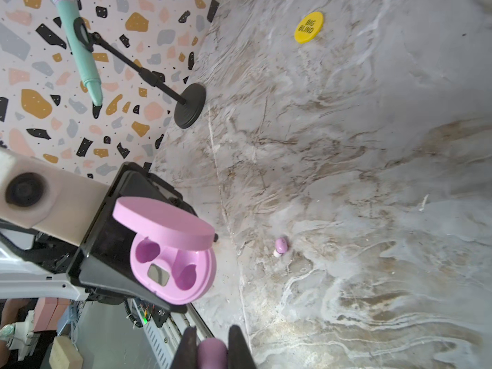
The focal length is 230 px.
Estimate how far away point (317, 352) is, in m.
0.284
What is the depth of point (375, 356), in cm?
24.6
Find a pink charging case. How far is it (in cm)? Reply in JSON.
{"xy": [173, 241], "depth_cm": 10.7}
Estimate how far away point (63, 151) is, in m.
0.638
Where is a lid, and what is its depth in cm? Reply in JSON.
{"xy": [154, 218], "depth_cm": 11.2}
